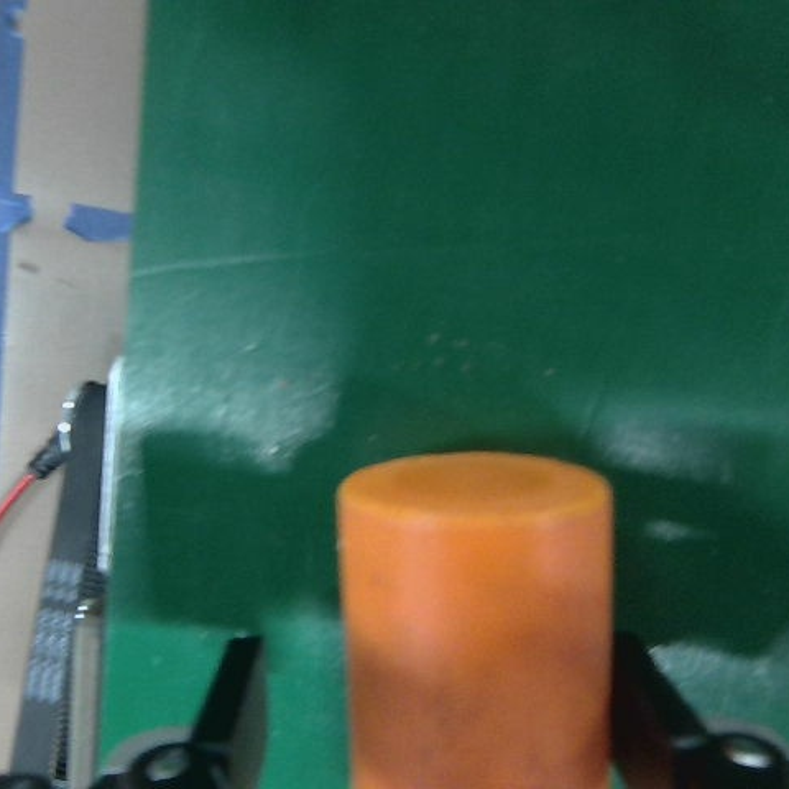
[INFO] jaw alignment to the orange cylinder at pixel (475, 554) (centimetres; count right and up as positive): [0.4, 3.8]
